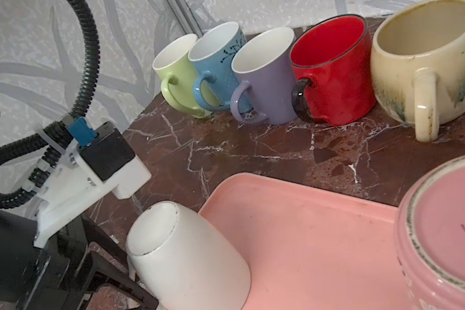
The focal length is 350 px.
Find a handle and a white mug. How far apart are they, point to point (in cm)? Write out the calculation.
Handle: at (426, 81), depth ≈ 28.3 cm
White mug: at (187, 261), depth ≈ 28.4 cm
Gap across the image ≈ 24.0 cm
Depth gap = 28.4 - 28.3 = 0.1 cm
Distance = sqrt(gap across the image^2 + depth gap^2) = sqrt(24.0^2 + 0.1^2) = 24.0 cm
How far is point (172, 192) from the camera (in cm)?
49.3
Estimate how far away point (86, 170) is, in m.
0.246
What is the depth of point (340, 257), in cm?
30.8
